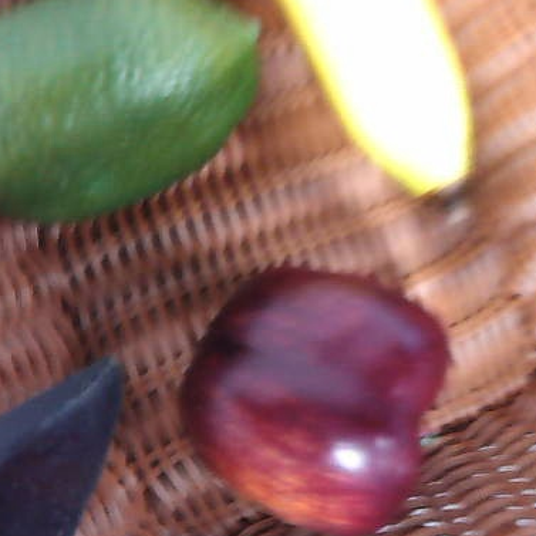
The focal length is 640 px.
**how much left or right till im lined up with the green fruit near x=94, y=94
Answer in millimetres. Reply in plain English.**
Should be 64mm to the left.

**how far to the glossy dark maroon plum near x=316, y=373 from the fingertips
Answer in millimetres. Reply in plain English.**
Something like 26mm.

**How far should I advance the hand so its fingertips are level with the green fruit near x=94, y=94? Answer in millimetres. Reply in plain English.**
Roughly 48mm ahead of the tips.

**vertical distance from gripper axis to the green fruit near x=94, y=94 (end-effector frame)? Answer in millimetres. Reply in plain English.**
The green fruit near x=94, y=94 is 45mm up.

